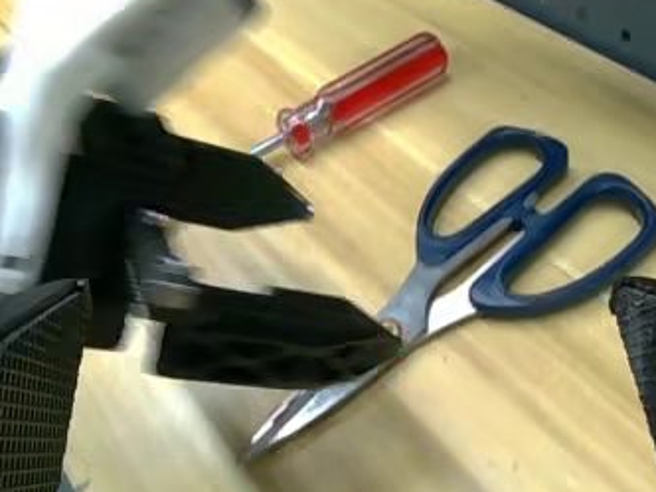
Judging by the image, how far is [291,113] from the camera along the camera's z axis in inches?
14.08

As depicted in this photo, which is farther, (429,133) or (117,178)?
(429,133)

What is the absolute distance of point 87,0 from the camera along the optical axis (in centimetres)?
16.2

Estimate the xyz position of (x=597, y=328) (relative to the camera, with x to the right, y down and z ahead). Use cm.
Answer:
(9.4, 2.9, 28.1)

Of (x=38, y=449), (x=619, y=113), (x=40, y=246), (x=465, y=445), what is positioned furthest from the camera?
(x=619, y=113)

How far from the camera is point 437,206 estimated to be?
323 mm

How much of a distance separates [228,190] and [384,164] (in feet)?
0.342

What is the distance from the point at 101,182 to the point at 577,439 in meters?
0.173

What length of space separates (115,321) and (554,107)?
0.224 meters

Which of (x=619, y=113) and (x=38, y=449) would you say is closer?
(x=38, y=449)

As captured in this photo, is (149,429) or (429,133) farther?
(429,133)

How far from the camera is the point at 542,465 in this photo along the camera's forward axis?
256mm

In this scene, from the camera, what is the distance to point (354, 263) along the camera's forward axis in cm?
31.6

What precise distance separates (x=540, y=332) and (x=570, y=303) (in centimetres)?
1.5

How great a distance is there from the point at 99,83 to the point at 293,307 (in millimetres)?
82

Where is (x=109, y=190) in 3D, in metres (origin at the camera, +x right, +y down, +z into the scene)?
(-0.052, -0.013, 0.183)

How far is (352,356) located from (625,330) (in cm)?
12.9

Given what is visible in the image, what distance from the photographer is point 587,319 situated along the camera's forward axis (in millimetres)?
284

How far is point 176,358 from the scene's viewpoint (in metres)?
0.202

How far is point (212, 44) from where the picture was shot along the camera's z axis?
17.4 cm

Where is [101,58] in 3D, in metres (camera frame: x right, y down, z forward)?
(-0.049, -0.040, 0.163)

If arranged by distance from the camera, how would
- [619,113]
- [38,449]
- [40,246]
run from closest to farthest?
1. [38,449]
2. [40,246]
3. [619,113]

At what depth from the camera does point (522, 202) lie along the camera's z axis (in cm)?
31.1
